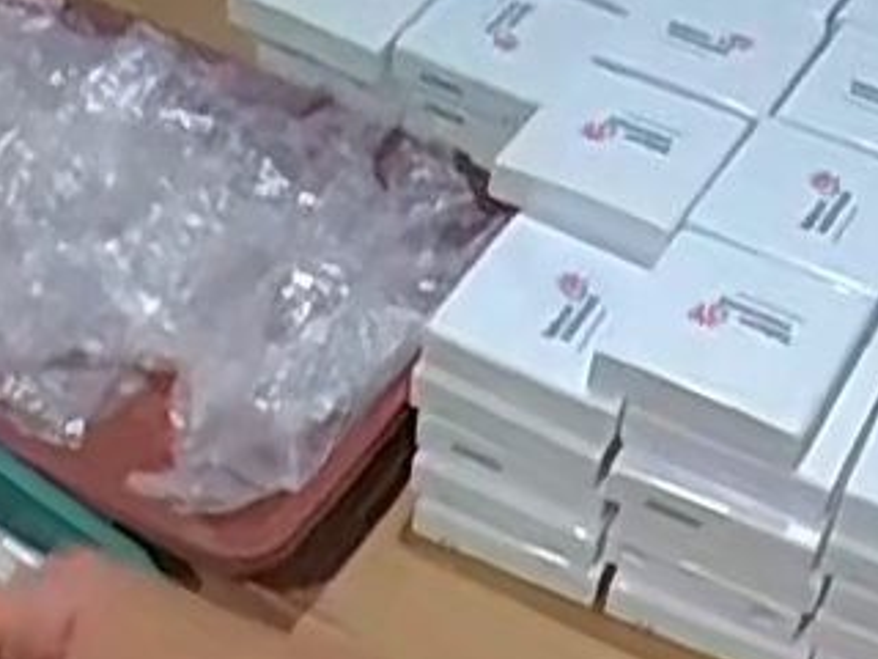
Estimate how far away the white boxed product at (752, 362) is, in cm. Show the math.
Opposite edges: (625, 303), (839, 387)
Physical size ~ 9.0 cm
Apparent size = sqrt((839 - 625)**2 + (387 - 303)**2) = 230 px
Focal length ~ 1720 px
Distance from the camera = focal length * physical size / apparent size = 1720 * 9.0 / 230 = 67.3 cm
